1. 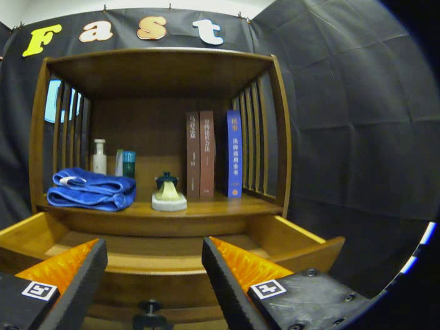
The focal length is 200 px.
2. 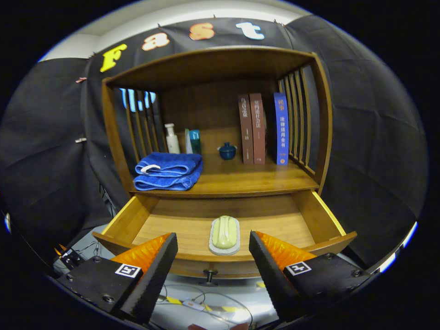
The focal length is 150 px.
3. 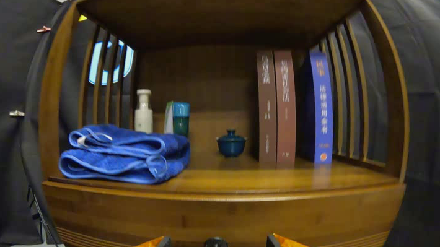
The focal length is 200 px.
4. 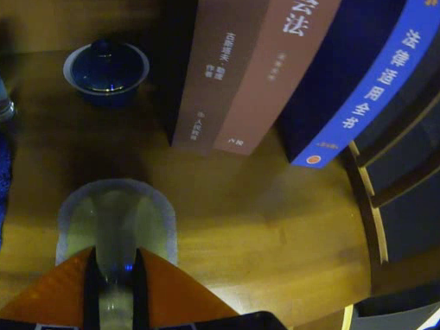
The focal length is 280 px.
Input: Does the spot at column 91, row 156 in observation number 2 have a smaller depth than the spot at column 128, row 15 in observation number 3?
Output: nope
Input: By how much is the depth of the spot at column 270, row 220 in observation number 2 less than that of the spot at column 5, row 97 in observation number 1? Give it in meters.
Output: 0.286 meters
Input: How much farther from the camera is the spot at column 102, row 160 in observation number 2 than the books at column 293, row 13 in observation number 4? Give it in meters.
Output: 0.923 meters
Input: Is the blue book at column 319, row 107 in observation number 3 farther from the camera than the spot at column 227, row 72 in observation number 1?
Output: nope
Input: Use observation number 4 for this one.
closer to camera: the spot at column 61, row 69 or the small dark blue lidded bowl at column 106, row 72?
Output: the small dark blue lidded bowl at column 106, row 72
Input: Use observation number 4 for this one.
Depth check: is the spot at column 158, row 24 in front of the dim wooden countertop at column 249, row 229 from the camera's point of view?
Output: nope
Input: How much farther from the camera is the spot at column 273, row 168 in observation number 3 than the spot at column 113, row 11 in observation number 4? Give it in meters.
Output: 0.089 meters
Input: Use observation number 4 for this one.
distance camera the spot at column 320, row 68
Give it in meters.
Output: 0.210 meters
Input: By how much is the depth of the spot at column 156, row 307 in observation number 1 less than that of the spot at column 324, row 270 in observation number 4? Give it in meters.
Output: 0.049 meters
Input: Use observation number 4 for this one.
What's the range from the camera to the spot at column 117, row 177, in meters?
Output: 0.219 meters
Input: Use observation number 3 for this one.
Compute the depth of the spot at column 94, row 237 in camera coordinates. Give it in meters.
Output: 0.196 meters
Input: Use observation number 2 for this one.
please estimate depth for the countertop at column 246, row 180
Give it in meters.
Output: 0.397 meters
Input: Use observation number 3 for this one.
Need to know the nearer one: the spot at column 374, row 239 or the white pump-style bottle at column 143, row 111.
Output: the spot at column 374, row 239
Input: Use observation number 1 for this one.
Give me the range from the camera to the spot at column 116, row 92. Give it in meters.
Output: 0.561 meters
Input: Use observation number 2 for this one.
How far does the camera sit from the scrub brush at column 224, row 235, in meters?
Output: 0.306 meters
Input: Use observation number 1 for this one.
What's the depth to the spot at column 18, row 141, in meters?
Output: 0.718 meters
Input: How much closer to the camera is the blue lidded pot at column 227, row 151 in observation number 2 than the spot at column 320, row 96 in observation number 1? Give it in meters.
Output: 0.318 meters
